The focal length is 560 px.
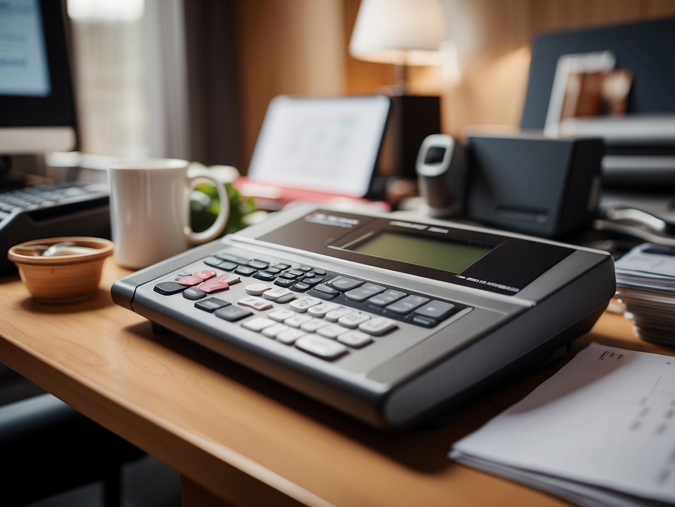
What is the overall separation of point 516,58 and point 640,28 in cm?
71

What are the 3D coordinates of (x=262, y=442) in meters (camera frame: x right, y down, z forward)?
(-0.04, 0.11, 0.32)

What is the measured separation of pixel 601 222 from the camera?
0.76m

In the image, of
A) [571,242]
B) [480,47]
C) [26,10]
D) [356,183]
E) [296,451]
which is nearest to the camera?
[296,451]

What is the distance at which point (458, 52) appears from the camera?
253cm

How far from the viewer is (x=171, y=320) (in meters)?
0.43

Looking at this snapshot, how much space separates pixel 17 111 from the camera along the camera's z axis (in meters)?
0.95

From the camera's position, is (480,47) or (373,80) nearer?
(480,47)

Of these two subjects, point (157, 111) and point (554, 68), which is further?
point (157, 111)

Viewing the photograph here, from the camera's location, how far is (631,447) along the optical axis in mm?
283

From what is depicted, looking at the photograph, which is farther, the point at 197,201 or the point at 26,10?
the point at 26,10

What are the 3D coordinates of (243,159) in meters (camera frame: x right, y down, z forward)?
(-0.51, -0.51, 3.05)

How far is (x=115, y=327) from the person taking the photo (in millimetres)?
492

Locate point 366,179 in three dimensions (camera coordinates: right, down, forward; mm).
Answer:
(66, -170, 1289)

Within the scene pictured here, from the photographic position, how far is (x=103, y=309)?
0.54 metres

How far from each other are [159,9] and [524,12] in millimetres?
1586

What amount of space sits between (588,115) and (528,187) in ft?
3.95

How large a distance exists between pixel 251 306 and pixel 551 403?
0.21 m

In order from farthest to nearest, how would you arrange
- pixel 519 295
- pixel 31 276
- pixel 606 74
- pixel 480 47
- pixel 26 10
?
1. pixel 480 47
2. pixel 606 74
3. pixel 26 10
4. pixel 31 276
5. pixel 519 295

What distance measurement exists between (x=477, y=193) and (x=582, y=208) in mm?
134

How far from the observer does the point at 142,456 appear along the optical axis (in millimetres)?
752

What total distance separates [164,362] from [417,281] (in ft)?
0.66

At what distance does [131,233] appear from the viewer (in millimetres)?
645
